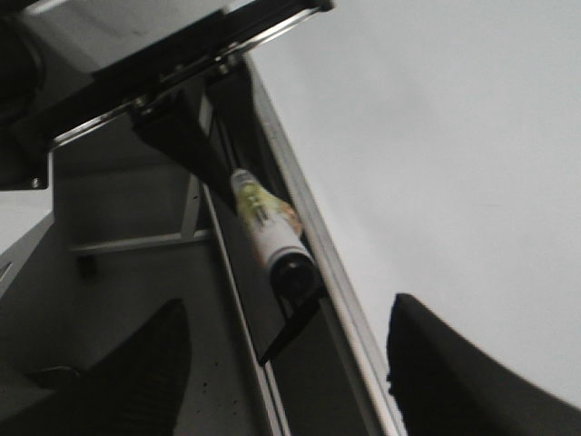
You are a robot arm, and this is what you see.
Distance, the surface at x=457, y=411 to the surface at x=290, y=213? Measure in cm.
Around 12.7 cm, point to point.
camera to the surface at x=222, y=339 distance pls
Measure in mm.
I'd say 1109 mm.
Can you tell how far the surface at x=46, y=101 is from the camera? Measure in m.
The depth is 0.197 m.
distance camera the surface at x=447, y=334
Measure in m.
Around 0.091 m.
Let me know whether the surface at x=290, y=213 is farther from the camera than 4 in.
yes
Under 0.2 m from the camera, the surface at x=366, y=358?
no
